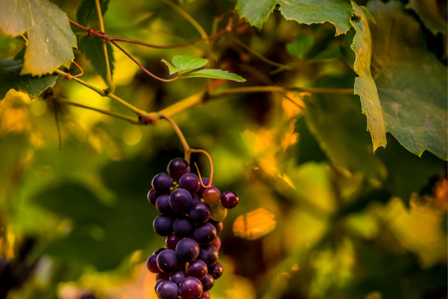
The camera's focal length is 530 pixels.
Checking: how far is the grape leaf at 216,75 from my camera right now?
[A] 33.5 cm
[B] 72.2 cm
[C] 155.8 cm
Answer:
A
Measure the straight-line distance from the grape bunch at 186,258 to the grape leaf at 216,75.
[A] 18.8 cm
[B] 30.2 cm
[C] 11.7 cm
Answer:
C
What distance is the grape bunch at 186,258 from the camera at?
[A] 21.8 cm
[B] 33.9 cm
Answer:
B
